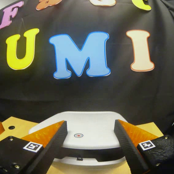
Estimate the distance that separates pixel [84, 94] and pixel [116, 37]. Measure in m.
about 0.423 m
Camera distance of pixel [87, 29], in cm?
about 47.0 cm
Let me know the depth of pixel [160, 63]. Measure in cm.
about 49.1 cm
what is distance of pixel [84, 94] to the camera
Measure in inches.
about 22.5 in
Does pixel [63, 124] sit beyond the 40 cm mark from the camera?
nope
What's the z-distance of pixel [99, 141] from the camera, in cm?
about 13.0 cm
